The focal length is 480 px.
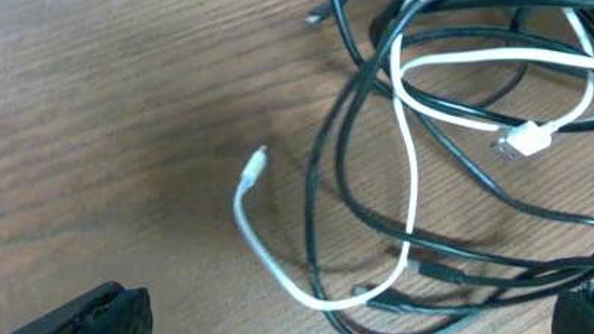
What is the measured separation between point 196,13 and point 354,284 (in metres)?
0.196

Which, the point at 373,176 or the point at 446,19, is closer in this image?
the point at 373,176

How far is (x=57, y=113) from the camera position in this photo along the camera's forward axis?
289 millimetres

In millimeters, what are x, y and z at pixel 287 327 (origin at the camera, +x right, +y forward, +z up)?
(-4, 254, -83)

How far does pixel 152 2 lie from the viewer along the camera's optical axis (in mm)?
315

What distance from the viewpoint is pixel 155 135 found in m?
0.286

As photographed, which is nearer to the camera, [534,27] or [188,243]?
[188,243]

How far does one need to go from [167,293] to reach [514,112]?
0.768ft

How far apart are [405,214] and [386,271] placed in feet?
0.114

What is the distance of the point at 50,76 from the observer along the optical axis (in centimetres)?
29.6

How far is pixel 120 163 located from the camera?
0.280 metres

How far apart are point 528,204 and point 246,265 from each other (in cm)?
17.1

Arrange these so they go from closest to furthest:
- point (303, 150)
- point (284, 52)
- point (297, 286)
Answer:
point (297, 286), point (303, 150), point (284, 52)

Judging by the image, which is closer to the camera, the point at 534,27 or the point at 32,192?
the point at 32,192

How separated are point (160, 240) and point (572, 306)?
0.217 metres

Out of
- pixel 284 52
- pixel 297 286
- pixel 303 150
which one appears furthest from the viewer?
pixel 284 52

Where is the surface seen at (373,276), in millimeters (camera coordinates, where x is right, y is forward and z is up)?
(43, 263, -60)

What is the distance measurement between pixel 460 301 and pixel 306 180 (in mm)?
110

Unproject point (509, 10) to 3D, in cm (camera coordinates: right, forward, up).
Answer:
(15.2, 31.8, 11.1)

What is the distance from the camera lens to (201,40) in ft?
1.006

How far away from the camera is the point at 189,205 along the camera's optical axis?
273mm

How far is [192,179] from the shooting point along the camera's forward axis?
27.8 cm

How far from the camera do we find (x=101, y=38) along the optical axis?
1.000 ft
